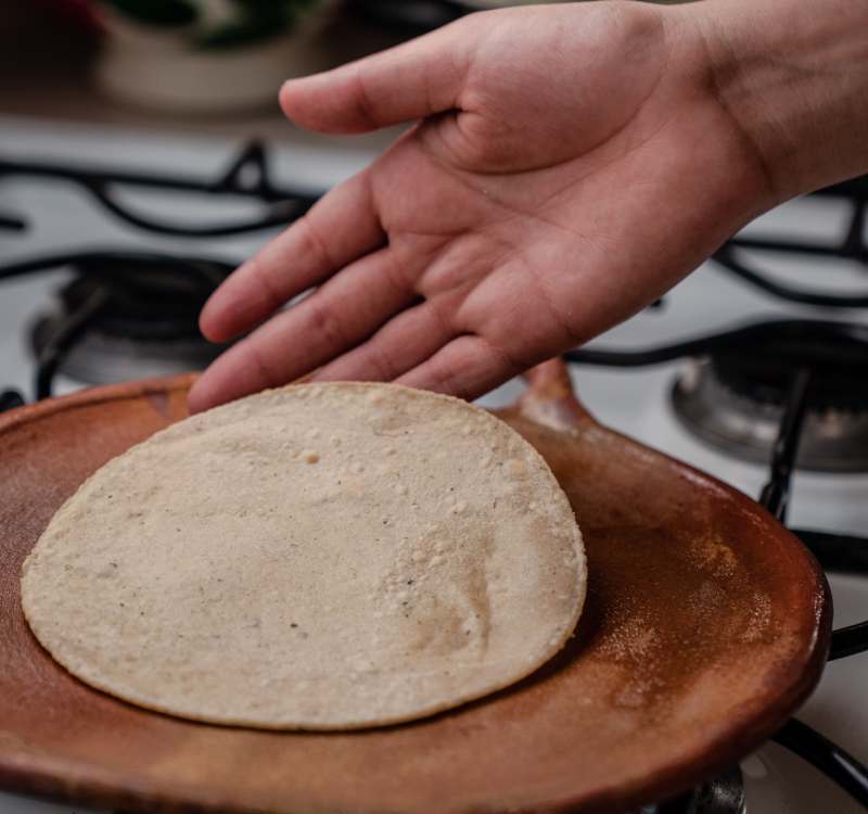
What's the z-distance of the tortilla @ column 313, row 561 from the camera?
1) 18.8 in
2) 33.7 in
1) 18.8 in
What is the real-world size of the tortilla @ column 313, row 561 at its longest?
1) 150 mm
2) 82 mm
1) 150 mm
